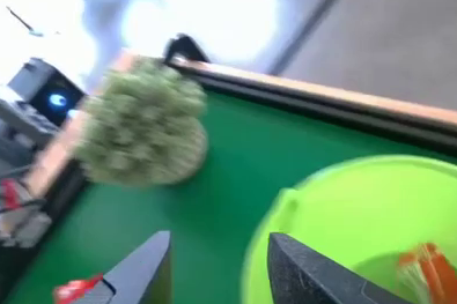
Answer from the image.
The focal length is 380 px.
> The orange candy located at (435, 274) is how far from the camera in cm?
25.3
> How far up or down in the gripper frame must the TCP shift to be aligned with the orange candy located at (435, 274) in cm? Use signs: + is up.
-8.8
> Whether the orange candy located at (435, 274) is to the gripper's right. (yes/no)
yes
